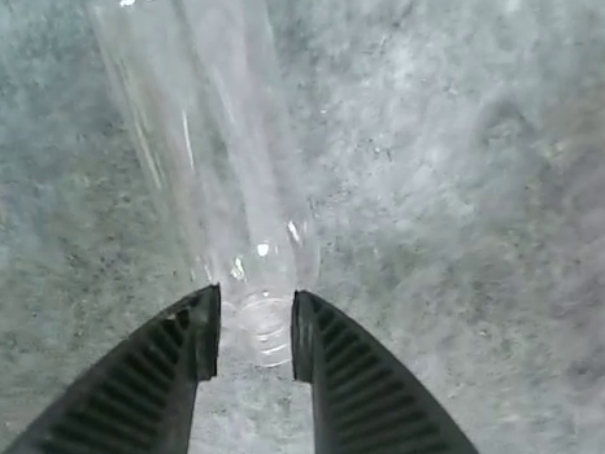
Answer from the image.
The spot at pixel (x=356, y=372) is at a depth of 10.8 centimetres.
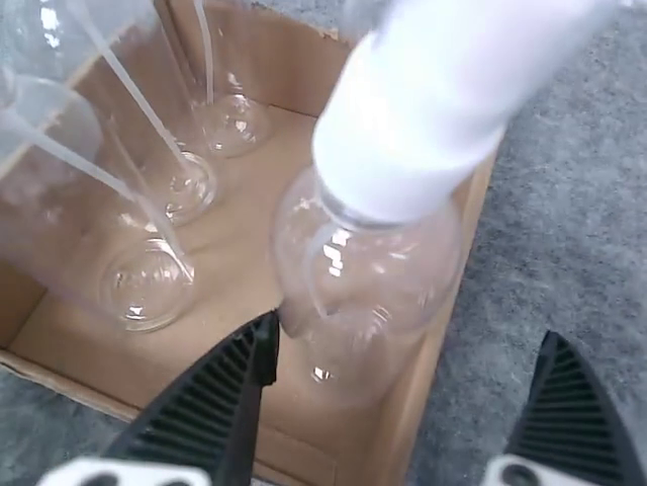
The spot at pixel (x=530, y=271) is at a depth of 19.5 centimetres.
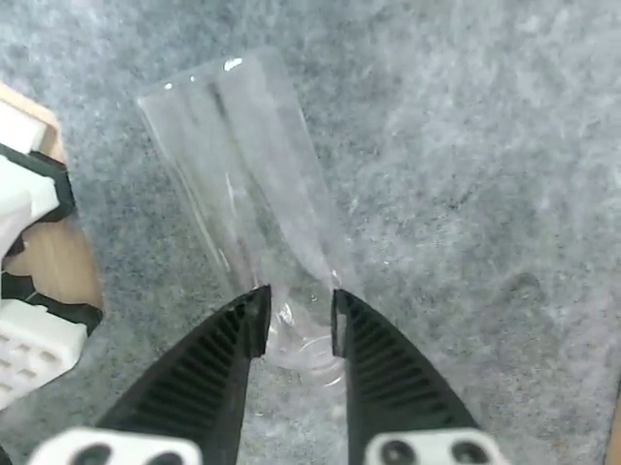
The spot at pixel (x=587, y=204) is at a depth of 15.3 centimetres.
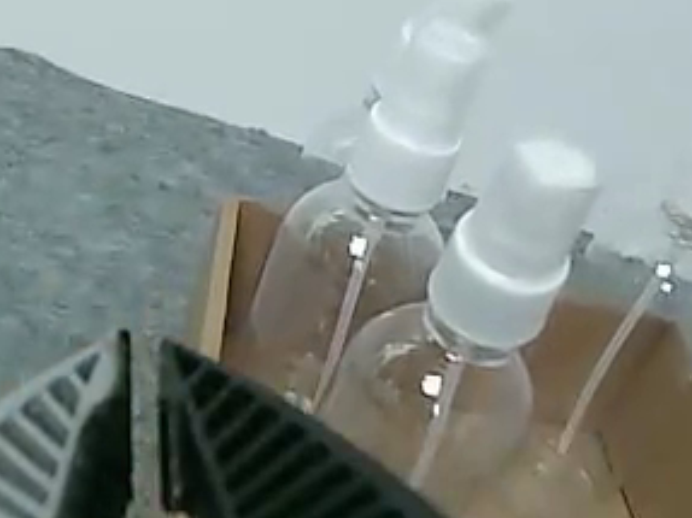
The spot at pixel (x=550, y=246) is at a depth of 20.9 centimetres.
